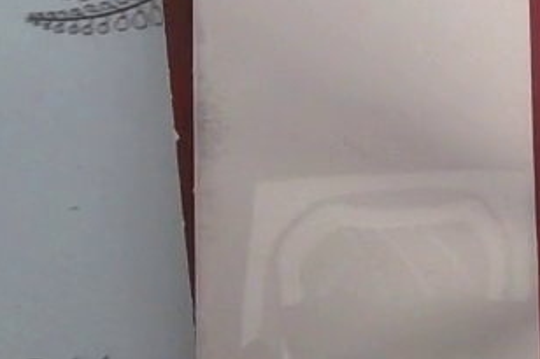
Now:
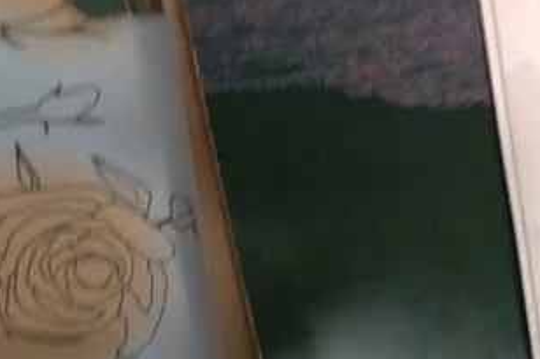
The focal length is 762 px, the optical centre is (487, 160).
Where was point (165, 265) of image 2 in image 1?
out of view
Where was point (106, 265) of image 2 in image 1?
out of view
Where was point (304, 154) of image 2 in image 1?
out of view
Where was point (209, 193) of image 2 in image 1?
out of view
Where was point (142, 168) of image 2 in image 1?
out of view
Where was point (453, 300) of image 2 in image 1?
out of view
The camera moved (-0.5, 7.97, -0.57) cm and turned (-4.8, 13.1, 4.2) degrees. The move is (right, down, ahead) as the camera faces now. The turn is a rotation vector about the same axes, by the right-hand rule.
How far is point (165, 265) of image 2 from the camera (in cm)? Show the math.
Match in image 1: out of view, so can't triangulate
Depth by eye ≈ 10.4 cm
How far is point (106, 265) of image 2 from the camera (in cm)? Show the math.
Match in image 1: out of view, so can't triangulate
Depth by eye ≈ 9.9 cm
